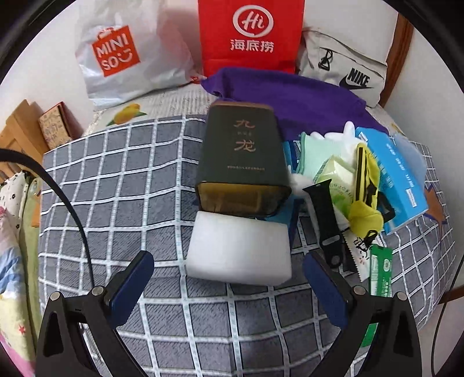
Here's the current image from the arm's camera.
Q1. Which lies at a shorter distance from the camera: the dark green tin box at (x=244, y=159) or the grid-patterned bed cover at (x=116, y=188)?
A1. dark green tin box

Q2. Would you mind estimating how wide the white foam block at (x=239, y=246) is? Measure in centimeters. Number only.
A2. 5.4

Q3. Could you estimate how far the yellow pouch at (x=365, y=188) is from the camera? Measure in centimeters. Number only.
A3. 14.6

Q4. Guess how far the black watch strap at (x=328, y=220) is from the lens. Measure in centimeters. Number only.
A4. 16.0

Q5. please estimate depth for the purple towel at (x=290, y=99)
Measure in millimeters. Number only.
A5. 306

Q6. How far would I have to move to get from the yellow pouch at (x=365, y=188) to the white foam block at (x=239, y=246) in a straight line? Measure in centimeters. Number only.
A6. 14.3

